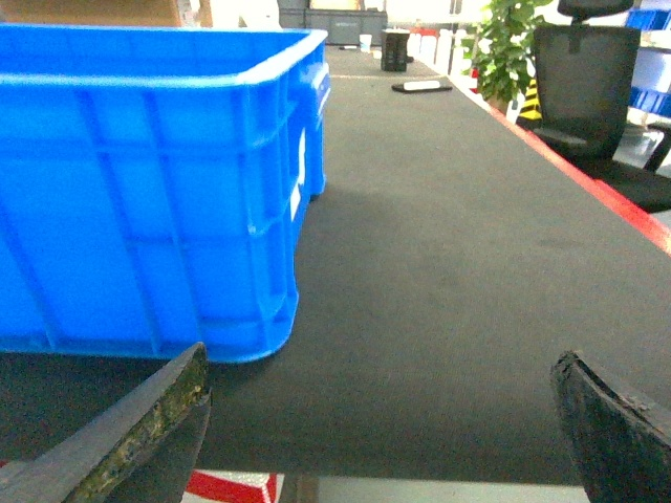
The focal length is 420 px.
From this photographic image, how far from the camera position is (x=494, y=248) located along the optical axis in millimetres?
406

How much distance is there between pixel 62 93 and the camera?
0.588 feet

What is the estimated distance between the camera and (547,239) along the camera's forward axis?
427mm

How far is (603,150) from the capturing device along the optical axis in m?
1.79

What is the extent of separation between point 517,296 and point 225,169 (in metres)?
0.25

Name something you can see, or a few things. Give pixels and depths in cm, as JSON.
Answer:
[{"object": "dark cup", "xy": [395, 50], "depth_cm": 148.5}]

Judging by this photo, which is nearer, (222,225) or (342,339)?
(222,225)

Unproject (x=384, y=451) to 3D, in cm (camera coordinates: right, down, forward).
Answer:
(2.2, 10.5, 23.2)

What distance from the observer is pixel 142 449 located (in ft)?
0.23

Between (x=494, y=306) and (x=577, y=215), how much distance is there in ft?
0.77

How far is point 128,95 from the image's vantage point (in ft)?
0.59

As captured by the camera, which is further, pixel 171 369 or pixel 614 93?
pixel 614 93

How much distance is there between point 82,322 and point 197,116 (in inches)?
5.99

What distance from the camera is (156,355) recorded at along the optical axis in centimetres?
25.9

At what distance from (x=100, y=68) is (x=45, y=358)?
363mm

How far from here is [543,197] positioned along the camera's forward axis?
52.9 centimetres

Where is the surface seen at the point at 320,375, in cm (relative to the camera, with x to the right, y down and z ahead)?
(-1.4, 7.2, 26.6)

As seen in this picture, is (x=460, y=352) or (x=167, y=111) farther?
(x=460, y=352)
